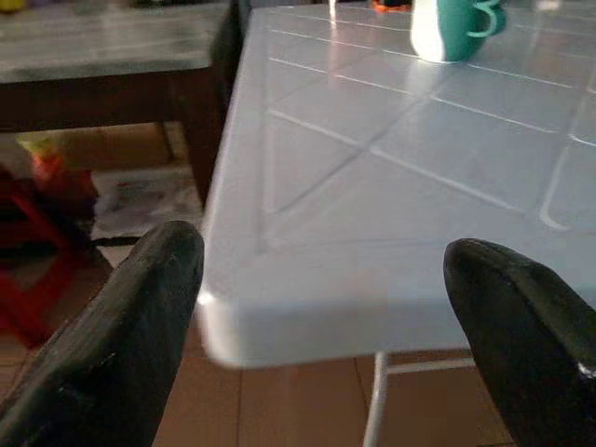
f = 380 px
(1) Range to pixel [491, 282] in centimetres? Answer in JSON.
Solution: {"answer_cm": 8.2}
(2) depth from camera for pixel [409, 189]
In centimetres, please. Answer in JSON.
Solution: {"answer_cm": 20.6}
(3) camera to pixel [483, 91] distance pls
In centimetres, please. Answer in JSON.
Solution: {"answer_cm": 31.8}
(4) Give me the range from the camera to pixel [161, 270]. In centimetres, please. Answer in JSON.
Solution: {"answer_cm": 7.4}
